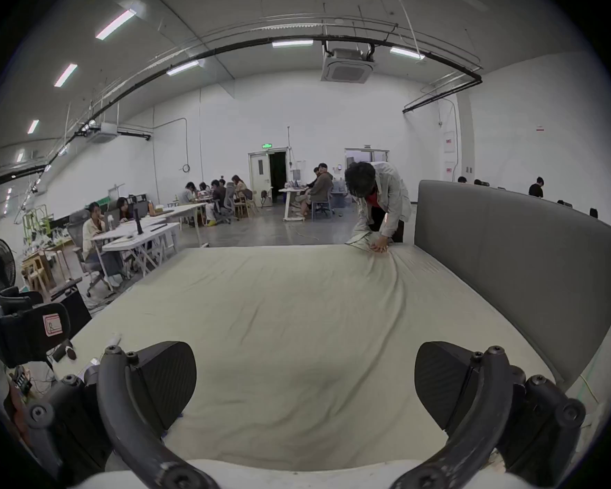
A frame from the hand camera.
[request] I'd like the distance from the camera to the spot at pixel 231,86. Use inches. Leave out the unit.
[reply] 209.5
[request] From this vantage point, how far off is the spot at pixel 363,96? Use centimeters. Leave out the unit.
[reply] 571.5
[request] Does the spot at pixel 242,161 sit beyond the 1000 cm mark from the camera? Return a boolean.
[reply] false
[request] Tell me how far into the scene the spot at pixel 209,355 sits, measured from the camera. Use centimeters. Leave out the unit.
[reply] 52.4
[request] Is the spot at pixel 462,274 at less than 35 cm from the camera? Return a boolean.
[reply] false
